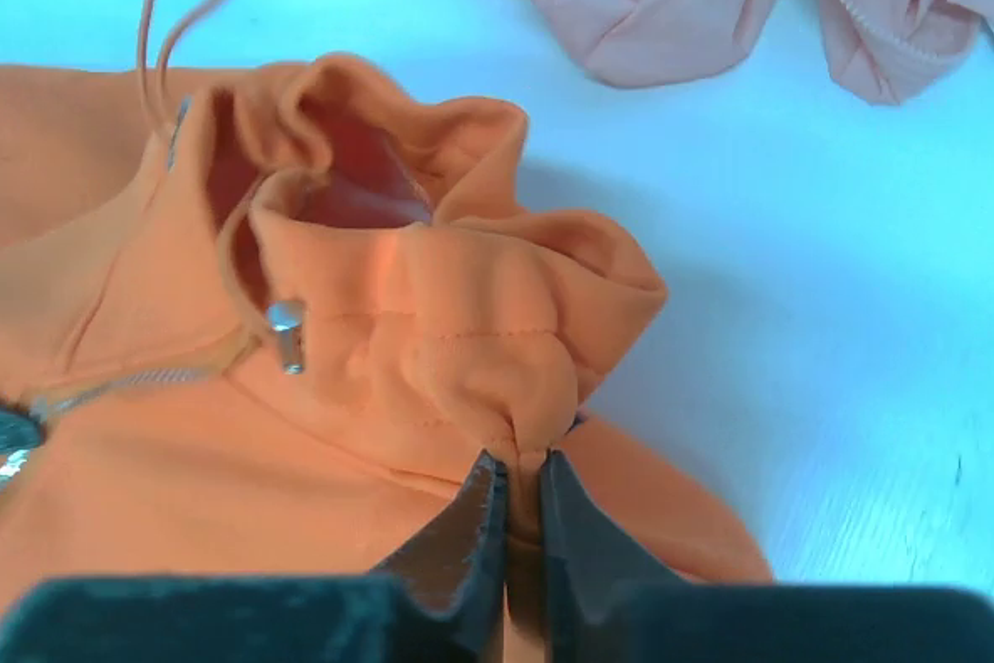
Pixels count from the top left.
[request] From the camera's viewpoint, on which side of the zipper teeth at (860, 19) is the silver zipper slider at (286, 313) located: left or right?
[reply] left
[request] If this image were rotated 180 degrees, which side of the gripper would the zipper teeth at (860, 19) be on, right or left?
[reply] left
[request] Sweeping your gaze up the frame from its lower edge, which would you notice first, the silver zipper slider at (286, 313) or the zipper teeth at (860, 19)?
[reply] the silver zipper slider
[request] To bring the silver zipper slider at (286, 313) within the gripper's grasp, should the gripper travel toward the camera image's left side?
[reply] yes
